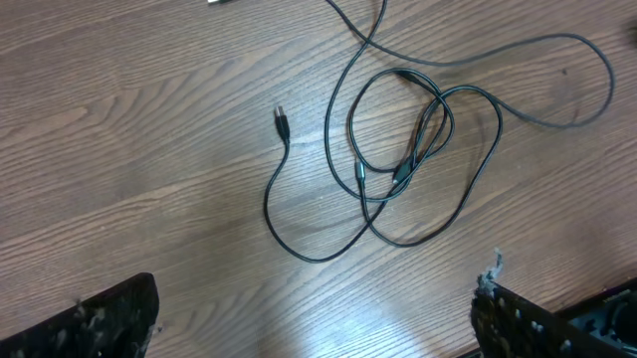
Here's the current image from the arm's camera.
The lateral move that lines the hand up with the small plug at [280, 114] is 51 millimeters to the left.
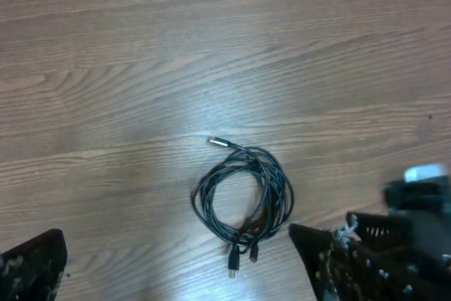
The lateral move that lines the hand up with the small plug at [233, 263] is 51 millimeters to the right.
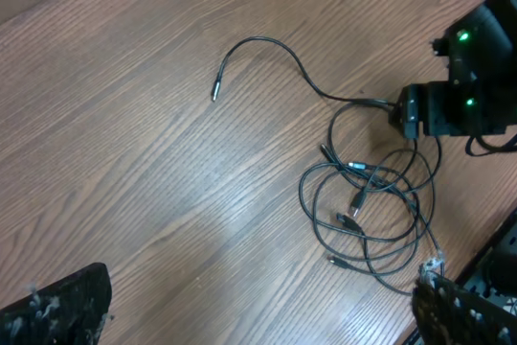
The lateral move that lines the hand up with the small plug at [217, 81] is 75 millimeters to the left.
